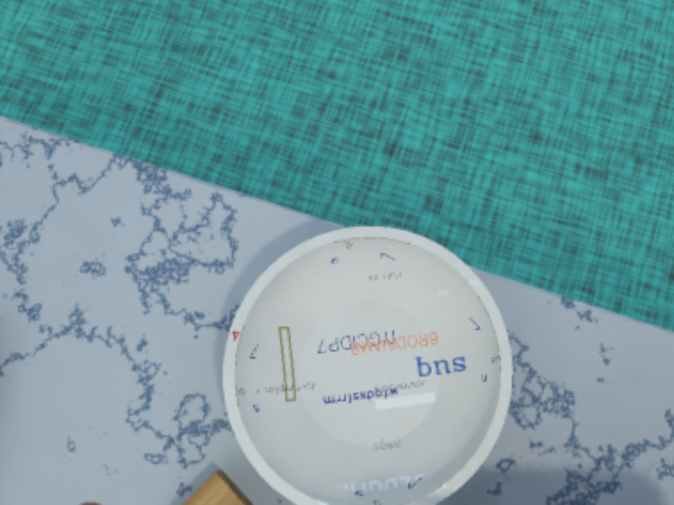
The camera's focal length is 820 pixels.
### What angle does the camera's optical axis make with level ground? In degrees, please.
78°.

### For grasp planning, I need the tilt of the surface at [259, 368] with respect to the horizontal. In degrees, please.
46°.

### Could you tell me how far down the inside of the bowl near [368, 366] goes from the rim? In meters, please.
0.032 m.

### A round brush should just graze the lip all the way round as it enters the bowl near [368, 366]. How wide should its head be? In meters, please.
0.120 m.

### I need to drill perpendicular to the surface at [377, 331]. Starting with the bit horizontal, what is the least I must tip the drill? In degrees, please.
90°.

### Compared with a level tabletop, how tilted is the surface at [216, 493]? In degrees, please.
1°.

